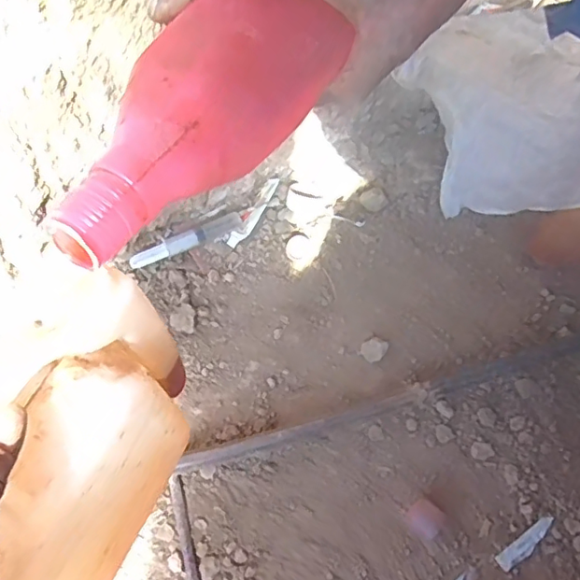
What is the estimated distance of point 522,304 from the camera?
2.247 ft

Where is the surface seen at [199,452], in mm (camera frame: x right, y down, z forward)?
(-94, 168, 580)

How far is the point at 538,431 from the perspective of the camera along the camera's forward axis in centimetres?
61.6

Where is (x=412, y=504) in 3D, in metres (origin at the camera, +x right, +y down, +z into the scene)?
(0.124, 0.218, 0.575)

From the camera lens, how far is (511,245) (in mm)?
706

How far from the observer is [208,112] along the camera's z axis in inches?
9.59

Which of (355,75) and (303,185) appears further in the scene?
(303,185)

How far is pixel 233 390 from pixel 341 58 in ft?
1.367

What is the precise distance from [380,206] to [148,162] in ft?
1.625

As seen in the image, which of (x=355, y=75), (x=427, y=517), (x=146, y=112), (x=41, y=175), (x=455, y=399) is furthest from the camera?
(x=455, y=399)

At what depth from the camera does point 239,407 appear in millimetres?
613

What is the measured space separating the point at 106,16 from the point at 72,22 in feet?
0.086

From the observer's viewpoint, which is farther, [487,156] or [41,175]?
[487,156]

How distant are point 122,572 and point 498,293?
518mm

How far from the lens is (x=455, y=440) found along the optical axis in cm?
61.4

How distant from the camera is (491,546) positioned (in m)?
0.577

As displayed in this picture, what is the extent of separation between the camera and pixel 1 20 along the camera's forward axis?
14.15 inches

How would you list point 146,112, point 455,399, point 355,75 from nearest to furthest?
point 146,112, point 355,75, point 455,399

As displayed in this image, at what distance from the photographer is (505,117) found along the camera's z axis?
1.829 ft

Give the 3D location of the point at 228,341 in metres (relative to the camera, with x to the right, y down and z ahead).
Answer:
(-0.071, 0.059, 0.645)

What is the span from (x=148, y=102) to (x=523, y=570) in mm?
571

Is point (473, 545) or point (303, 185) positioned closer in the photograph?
point (473, 545)

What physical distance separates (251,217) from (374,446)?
0.301 m
